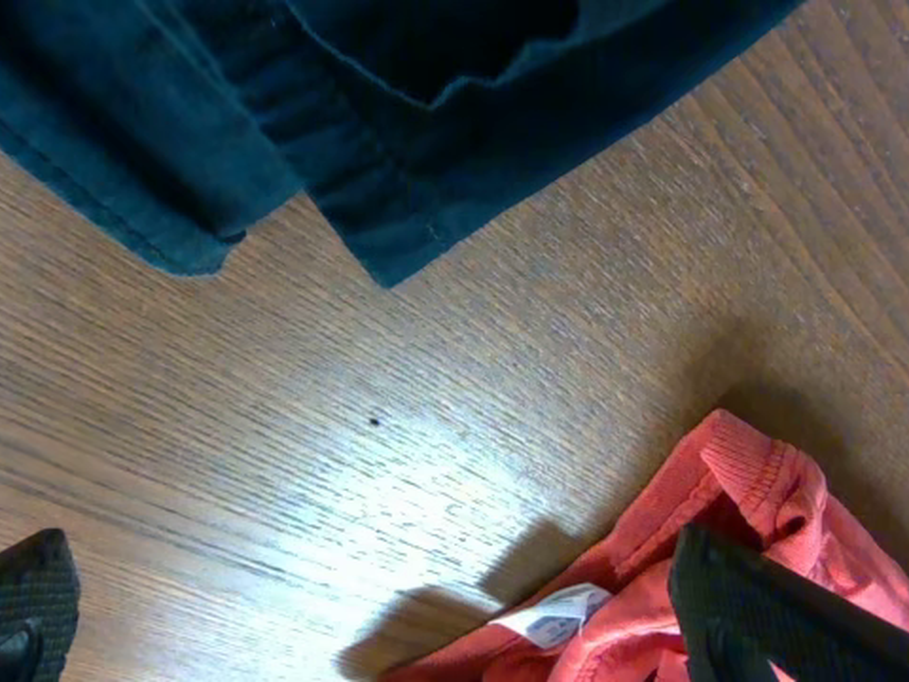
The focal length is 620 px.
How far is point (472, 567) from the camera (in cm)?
19.8
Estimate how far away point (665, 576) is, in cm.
19.2
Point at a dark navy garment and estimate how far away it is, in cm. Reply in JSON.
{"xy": [184, 110], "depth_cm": 9.0}
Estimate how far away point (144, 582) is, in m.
0.18
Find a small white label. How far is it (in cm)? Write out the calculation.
Pixel: (548, 624)
Endpoints: (521, 634), (609, 594)
Size in pixels = √((609 − 521)² + (634 − 594)²) = 97 px
True size ≈ 3.3 cm
Depth = focal length × true size ÷ size in pixels = 620 × 3.3 ÷ 97 = 21.1 cm
